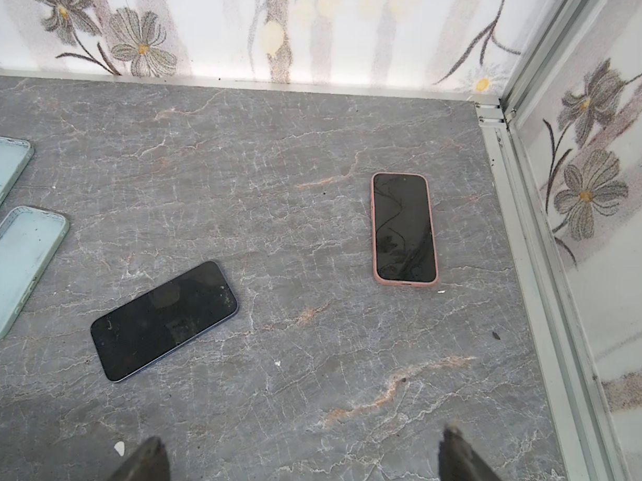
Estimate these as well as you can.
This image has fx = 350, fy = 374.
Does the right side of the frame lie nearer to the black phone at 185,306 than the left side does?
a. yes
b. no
b
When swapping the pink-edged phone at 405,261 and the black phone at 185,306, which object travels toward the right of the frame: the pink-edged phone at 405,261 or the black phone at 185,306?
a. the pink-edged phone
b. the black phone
b
